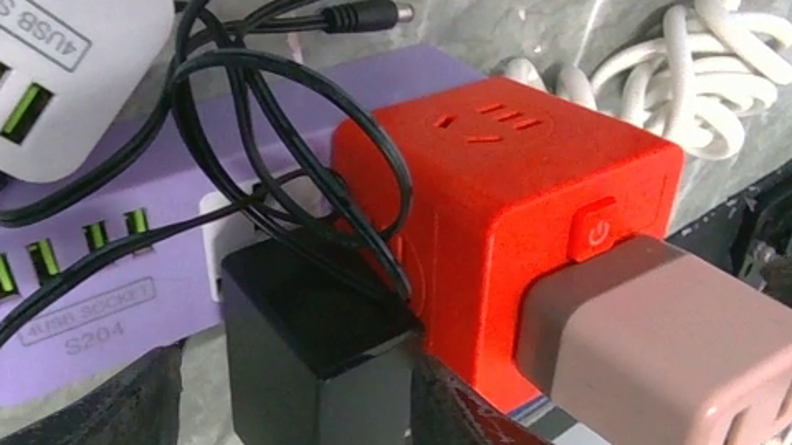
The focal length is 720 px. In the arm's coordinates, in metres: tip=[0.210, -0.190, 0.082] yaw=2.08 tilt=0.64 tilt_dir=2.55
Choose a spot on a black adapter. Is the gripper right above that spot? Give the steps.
Black adapter: at (323, 341)
Where the gripper would land: (257, 323)
Gap right in the image ≈ 0.011 m
Gap up in the image ≈ -0.001 m
Image right, in the arm's axes = (cos(yaw), sin(yaw)) = (cos(2.08), sin(2.08)) = (-0.487, 0.873)
Image up, in the arm's axes = (-sin(yaw), cos(yaw)) = (-0.873, -0.487)
Move = gap right × image right + gap up × image up = 0.011 × (-0.487, 0.873) + (-0.001) × (-0.873, -0.487) = (-0.004, 0.010) m
Goal = tip + move = (0.210, -0.190) + (-0.004, 0.010) = (0.206, -0.180) m
Distance to move = √((-0.004)² + 0.010²) = 0.011 m
Lined up (within 0.02 m)? 0.011 < 0.02, so yes
